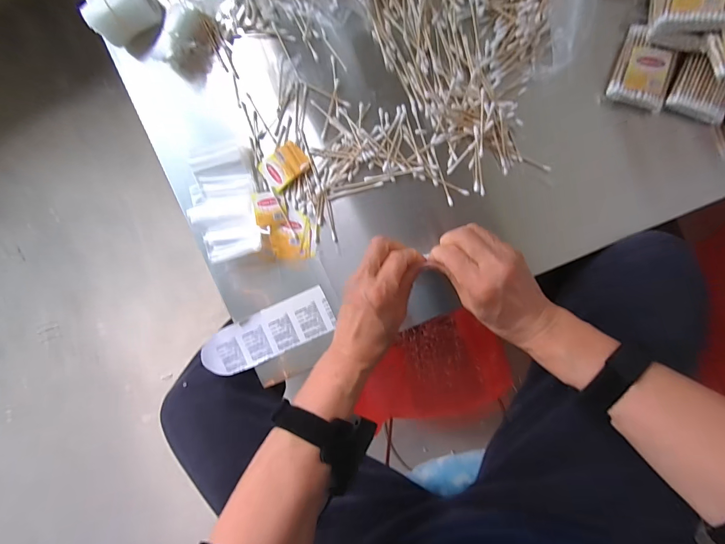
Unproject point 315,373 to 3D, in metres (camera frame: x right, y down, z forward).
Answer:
(-0.044, 0.094, 0.335)

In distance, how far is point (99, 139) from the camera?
1.073 m

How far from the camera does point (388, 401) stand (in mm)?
817

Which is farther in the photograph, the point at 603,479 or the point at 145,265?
the point at 145,265

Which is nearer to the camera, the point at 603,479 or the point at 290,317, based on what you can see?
the point at 603,479

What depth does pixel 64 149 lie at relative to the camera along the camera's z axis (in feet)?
3.329

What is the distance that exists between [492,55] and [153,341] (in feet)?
3.430

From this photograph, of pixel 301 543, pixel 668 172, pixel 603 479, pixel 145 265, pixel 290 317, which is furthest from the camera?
pixel 145 265

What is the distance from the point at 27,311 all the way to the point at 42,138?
0.519 meters

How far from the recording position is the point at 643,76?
38.0 centimetres

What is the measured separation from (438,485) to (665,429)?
0.308m

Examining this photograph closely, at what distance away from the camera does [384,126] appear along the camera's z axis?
1.405 feet

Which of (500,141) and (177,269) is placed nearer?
(500,141)

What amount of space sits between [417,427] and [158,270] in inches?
32.34

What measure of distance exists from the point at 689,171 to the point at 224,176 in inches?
27.06

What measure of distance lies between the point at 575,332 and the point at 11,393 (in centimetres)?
149.1

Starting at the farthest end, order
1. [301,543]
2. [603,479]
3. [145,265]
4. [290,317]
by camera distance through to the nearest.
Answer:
[145,265] > [290,317] > [603,479] > [301,543]

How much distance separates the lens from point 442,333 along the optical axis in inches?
32.03

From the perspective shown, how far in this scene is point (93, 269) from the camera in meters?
1.003

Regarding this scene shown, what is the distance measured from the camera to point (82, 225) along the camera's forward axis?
990mm

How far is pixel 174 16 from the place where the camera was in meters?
0.418

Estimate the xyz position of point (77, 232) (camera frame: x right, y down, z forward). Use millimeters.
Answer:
(-791, -109, 1004)

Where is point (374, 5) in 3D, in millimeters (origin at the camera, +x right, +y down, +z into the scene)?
(14, -304, 413)
